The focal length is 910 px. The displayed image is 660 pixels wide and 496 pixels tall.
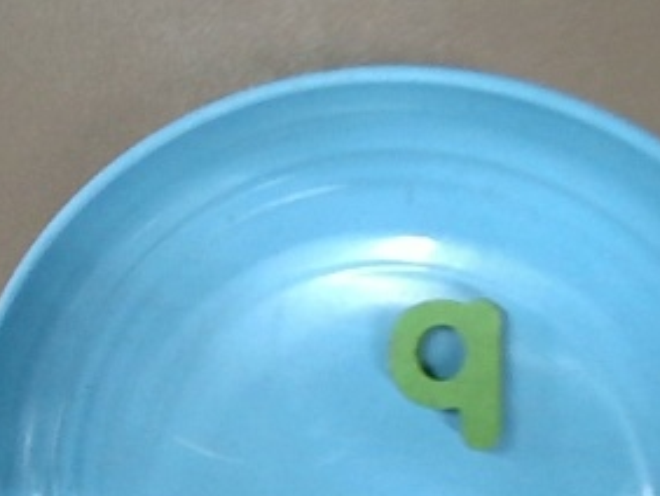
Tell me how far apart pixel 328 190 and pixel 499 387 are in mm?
57

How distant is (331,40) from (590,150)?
2.56 inches

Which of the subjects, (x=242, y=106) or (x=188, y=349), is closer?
(x=242, y=106)

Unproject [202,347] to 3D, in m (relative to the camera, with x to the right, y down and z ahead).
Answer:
(-0.030, 0.024, 0.212)

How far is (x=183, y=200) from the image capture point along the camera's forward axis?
203mm

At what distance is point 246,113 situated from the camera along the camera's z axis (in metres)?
0.193

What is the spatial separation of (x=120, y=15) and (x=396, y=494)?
130 millimetres

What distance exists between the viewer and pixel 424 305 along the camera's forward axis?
20.0cm

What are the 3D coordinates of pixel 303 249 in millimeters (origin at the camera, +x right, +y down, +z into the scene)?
(-6, 1, 206)

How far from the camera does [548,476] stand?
0.198m

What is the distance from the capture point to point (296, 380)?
0.686ft

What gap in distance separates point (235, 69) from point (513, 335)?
3.48 inches

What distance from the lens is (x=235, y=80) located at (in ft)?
0.713

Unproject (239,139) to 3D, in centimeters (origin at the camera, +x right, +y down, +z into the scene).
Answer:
(-1.9, -2.2, 19.7)

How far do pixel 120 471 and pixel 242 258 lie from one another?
0.200ft

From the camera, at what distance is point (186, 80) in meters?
0.220

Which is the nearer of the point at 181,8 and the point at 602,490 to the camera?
the point at 602,490

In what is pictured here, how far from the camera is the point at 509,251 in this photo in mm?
197

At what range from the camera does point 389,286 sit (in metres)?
0.204

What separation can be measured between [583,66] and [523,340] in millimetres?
59
